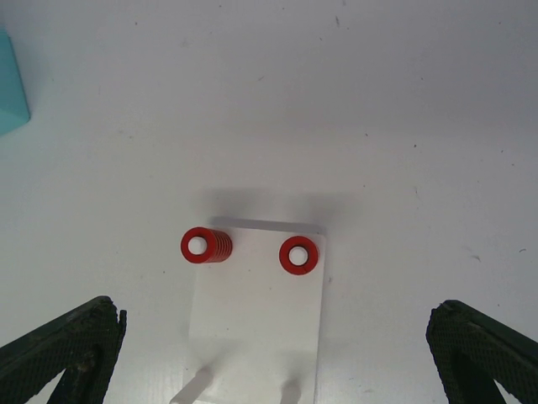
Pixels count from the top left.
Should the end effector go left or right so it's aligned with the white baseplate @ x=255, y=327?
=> Left
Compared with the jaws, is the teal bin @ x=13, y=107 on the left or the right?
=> Left
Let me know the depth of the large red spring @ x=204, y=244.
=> 10.3 inches
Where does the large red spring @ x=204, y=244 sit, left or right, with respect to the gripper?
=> Left
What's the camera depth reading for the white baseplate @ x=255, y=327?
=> 11.8 inches
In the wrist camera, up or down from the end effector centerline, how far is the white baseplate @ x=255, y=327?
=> Down: 6.4 inches
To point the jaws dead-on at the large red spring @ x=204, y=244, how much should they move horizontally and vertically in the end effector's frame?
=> Left: 2.1 inches / down: 2.9 inches
